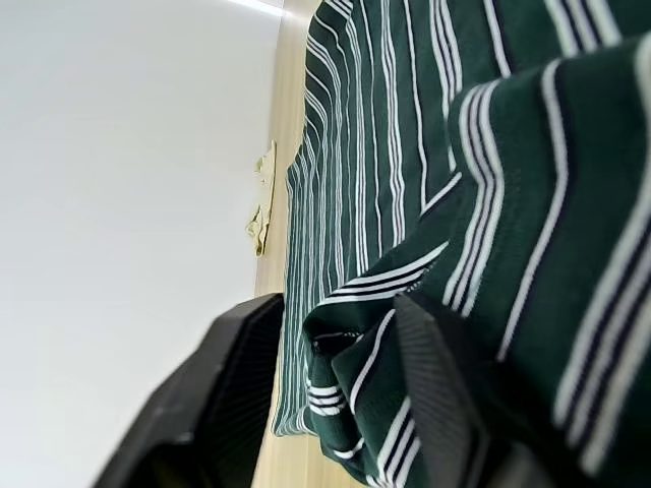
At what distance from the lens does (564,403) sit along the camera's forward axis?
0.061 meters

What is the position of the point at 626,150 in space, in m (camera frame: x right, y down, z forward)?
(0.060, -0.023, 0.063)

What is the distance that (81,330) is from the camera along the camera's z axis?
0.544 metres

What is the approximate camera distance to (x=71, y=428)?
506mm

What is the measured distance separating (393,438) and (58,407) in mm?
651

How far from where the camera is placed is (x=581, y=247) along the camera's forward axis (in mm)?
68

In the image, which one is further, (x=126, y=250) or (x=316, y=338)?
(x=126, y=250)

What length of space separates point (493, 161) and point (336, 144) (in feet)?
0.674

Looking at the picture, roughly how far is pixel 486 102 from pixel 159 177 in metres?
0.709

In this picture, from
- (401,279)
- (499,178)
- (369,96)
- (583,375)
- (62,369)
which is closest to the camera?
(583,375)

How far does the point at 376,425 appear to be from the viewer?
10.2 cm

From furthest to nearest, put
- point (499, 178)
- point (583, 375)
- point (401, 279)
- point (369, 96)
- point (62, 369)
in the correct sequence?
1. point (62, 369)
2. point (369, 96)
3. point (401, 279)
4. point (499, 178)
5. point (583, 375)

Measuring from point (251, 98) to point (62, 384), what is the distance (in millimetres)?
703

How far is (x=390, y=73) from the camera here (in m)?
0.186

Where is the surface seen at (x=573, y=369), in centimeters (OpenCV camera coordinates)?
(5.0, 2.2, 6.4)

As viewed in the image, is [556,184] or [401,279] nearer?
[556,184]

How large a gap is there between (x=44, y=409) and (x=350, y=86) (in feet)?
2.186

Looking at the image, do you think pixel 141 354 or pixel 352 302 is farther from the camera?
pixel 141 354

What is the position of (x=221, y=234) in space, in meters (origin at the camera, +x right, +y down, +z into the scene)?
(-0.243, -0.067, 0.672)

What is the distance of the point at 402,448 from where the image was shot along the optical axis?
0.095m

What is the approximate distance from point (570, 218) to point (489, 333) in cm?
3.3

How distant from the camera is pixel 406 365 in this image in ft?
0.290

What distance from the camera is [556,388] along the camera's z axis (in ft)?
0.203
